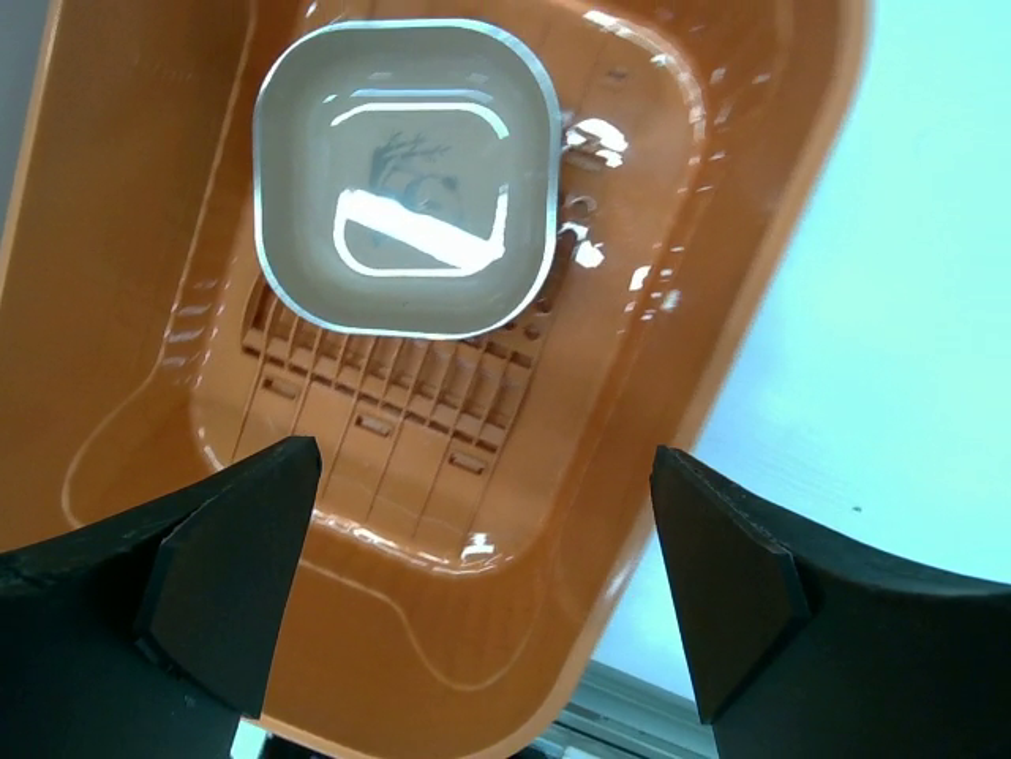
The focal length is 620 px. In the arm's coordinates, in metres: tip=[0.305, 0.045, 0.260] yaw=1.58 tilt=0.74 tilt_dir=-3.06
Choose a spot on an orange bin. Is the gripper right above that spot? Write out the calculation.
Orange bin: at (482, 522)
Where the gripper would land: (524, 357)
Gap right in the picture ≈ -0.026 m
Gap up in the picture ≈ -0.106 m
Picture right, in the arm's axes = (cos(yaw), sin(yaw)) = (cos(1.58), sin(1.58)) = (-0.009, 1.000)
Picture up, in the arm's axes = (-sin(yaw), cos(yaw)) = (-1.000, -0.009)
Move = gap right × picture right + gap up × picture up = -0.026 × (-0.009, 1.000) + (-0.106) × (-1.000, -0.009) = (0.106, -0.025) m
Goal = tip + move = (0.305, 0.045) + (0.106, -0.025) = (0.411, 0.020) m
Length of the move = √(0.106² + (-0.025)²) = 0.109 m
Lined up (within 0.02 m)? 0.109 ≥ 0.02, so no
